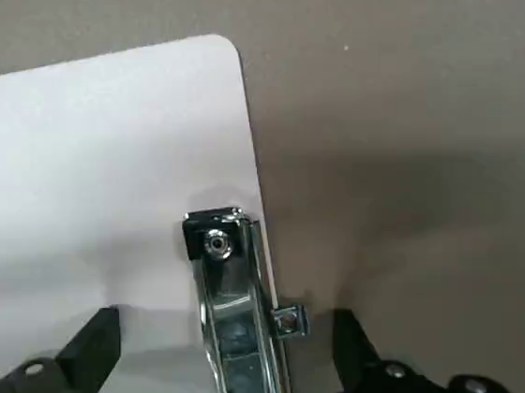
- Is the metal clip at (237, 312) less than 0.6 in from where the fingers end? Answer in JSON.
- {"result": false}
